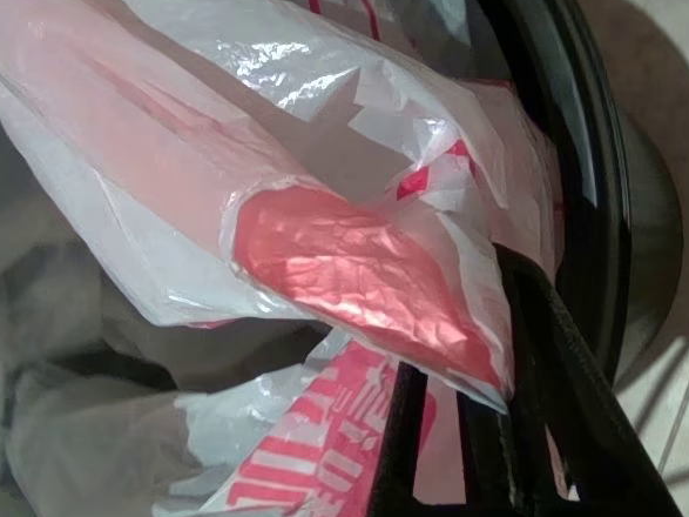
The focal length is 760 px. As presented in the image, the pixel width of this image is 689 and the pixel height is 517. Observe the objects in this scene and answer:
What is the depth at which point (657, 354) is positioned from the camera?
1.296 ft

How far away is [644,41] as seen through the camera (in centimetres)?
39.5

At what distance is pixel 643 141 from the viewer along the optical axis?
0.387 meters

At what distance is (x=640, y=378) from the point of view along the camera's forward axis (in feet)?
1.321
